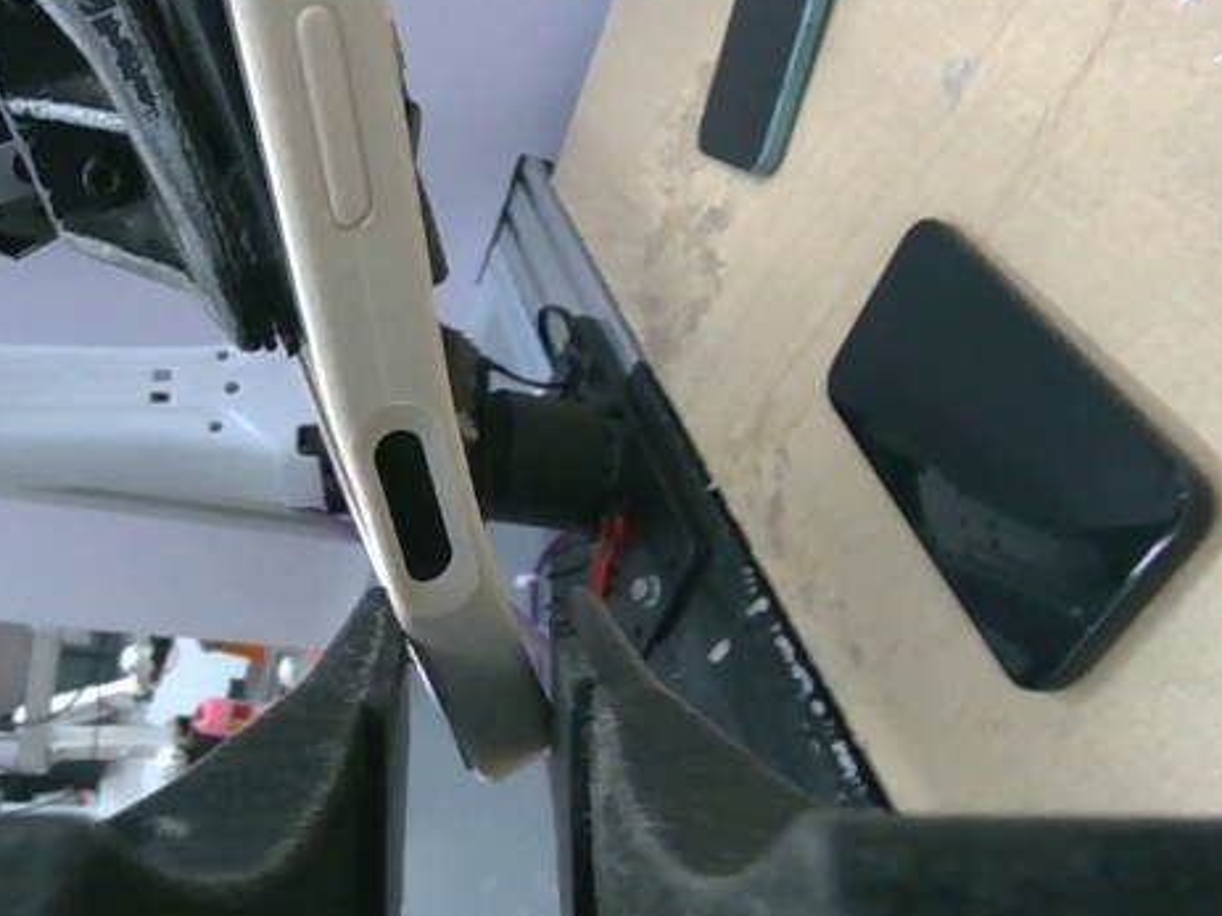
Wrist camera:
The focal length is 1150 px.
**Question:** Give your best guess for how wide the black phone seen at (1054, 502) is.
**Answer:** 7.0 centimeters

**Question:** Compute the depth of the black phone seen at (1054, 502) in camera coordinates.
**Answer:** 29.3 centimeters

